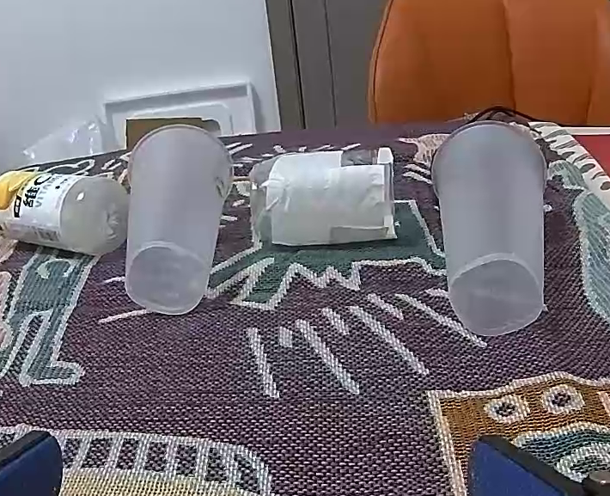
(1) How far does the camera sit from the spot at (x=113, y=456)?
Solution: 30 cm
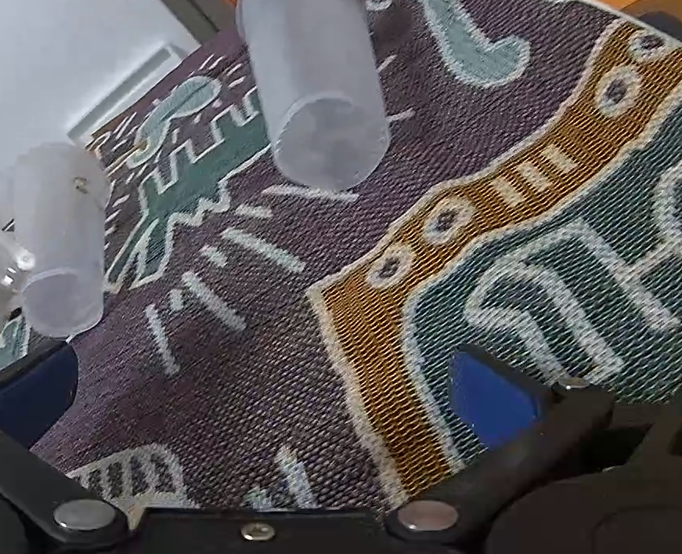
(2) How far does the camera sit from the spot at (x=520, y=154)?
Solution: 23 cm
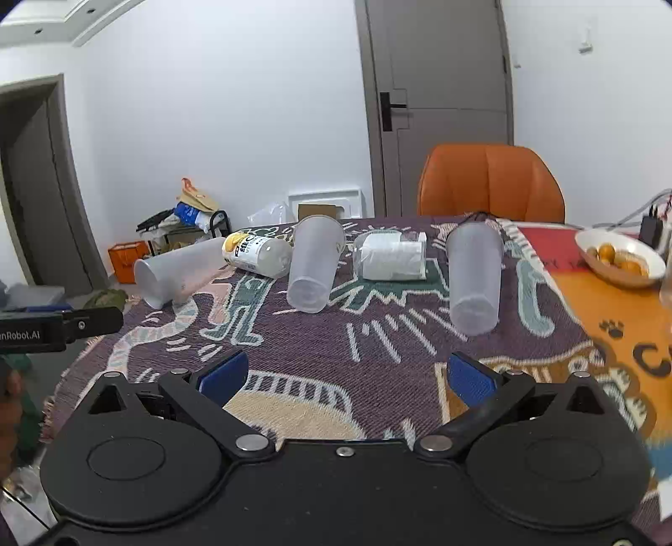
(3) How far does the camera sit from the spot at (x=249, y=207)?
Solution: 198 cm
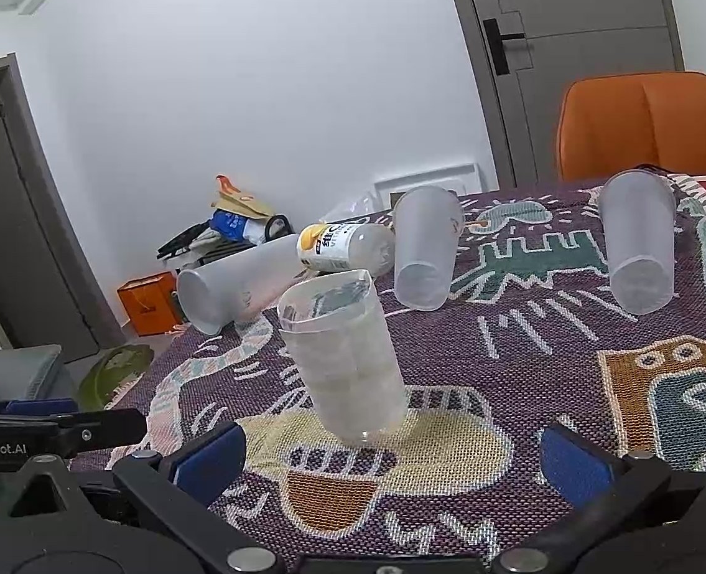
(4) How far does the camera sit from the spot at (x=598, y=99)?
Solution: 81 cm
